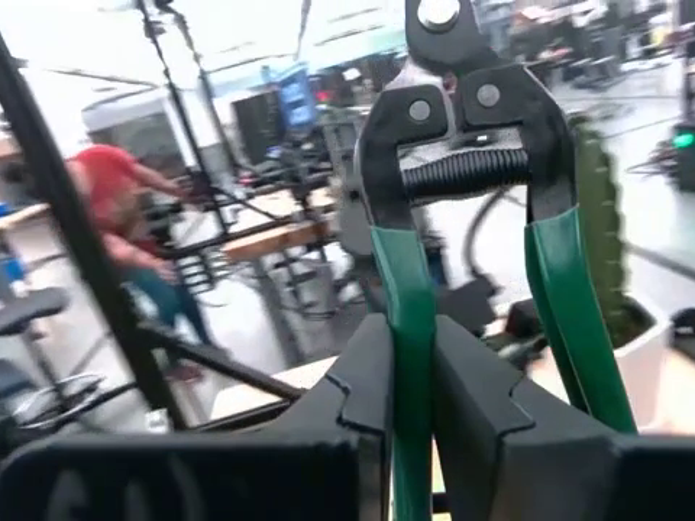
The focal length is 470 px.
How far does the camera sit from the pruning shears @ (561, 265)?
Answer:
roughly 0.4 feet
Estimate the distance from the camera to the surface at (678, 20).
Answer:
roughly 11.2 feet
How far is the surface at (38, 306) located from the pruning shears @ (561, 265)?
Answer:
roughly 9.4 feet
